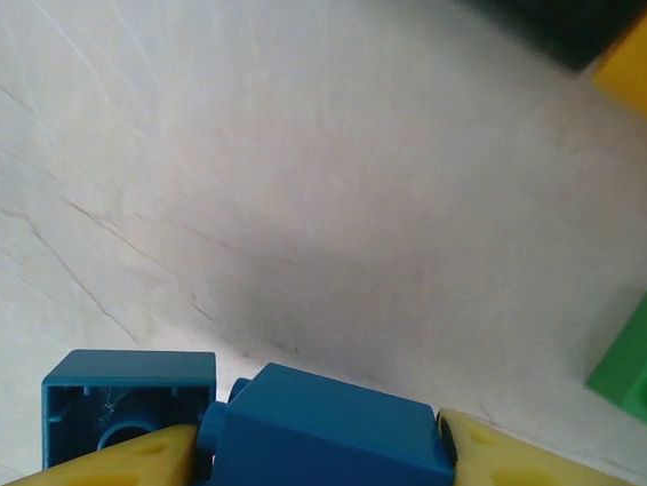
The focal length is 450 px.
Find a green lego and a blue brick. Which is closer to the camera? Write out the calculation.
Green lego: pixel (632, 376), depth: about 10.7 cm
Blue brick: pixel (327, 462), depth: about 7.0 cm
Compare the depths: 7.0 < 10.7
Closer to the camera: blue brick
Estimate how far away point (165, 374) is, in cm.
9.2
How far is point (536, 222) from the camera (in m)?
0.125
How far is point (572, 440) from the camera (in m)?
0.125
